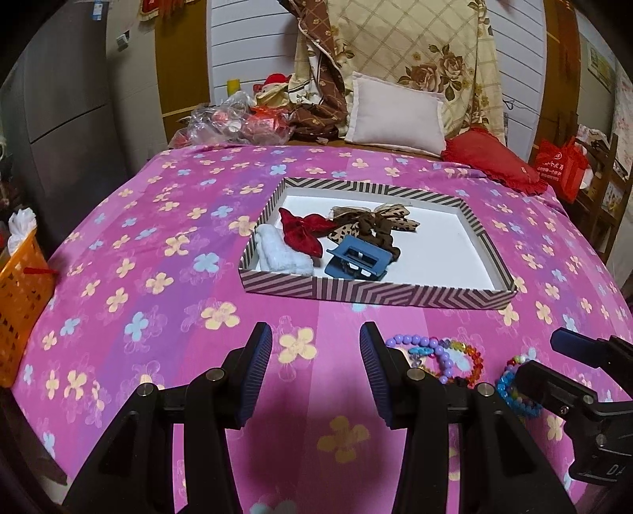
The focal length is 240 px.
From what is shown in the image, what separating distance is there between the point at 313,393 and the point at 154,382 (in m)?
0.156

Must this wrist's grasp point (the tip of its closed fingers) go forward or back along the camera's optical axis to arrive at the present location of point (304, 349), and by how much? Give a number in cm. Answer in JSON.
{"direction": "forward", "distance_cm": 8.9}

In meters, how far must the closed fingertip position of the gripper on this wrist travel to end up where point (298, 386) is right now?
0.095

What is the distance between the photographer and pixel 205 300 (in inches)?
10.12

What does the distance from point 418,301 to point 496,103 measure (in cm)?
108.9

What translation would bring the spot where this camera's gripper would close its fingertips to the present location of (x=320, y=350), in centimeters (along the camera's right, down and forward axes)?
(0.3, 4.5, 8.8)

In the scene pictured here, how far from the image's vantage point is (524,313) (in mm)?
238

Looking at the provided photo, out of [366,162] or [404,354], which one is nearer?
[404,354]

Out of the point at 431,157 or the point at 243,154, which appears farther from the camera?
the point at 431,157

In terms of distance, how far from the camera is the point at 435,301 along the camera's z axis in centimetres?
24.2

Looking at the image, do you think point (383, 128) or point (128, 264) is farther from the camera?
point (383, 128)

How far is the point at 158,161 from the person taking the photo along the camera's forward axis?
0.567 meters

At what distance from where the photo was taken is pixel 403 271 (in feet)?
0.961

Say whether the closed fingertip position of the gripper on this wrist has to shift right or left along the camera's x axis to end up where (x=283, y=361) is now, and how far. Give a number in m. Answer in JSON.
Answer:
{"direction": "left", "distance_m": 0.031}

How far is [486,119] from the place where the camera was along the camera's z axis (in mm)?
740

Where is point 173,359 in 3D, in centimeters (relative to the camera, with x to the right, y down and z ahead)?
(-14.4, 9.4, 20.0)

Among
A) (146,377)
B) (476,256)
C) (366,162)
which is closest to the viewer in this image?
(146,377)

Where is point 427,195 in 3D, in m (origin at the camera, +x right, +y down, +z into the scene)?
(0.197, -0.124, 0.388)

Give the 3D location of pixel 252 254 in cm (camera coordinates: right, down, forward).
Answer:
(-7.5, -1.3, 27.8)

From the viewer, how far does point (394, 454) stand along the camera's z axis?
0.145 metres

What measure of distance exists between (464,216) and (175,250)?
481 millimetres

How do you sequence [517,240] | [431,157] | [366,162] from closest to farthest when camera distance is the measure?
[517,240], [366,162], [431,157]

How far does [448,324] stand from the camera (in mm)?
236

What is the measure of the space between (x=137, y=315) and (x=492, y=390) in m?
0.331

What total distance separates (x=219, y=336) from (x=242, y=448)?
0.376 ft

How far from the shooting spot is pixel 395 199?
0.402 meters

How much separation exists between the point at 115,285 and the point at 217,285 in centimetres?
17.6
